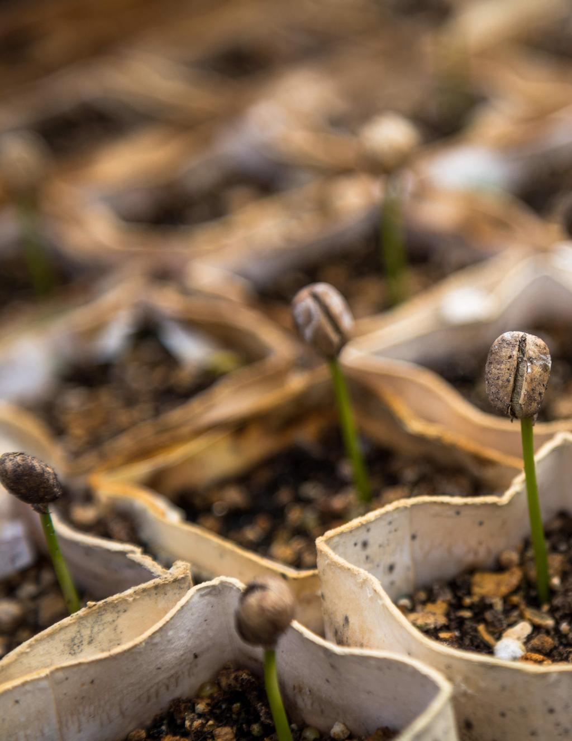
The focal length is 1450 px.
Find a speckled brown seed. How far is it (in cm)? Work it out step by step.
Location: (517, 373)
Edge pixels: (515, 416), (520, 332)
Span in pixels = sqrt((520 - 515)^2 + (416 - 332)^2) = 84 px
Physical span ≈ 1.1 cm
Depth = focal length * physical span / span in pixels = 1450 * 1.1 / 84 = 19.0 cm
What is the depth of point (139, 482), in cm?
23.2
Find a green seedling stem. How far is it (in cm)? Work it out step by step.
Location: (535, 510)
Edge pixels: (524, 417), (544, 602)
Span in pixels = sqrt((544 - 524)^2 + (602 - 417)^2) = 186 px
Physical span ≈ 2.6 cm
Depth = focal length * physical span / span in pixels = 1450 * 2.6 / 186 = 20.3 cm
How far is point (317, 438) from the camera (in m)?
0.25
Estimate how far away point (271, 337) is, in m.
0.26
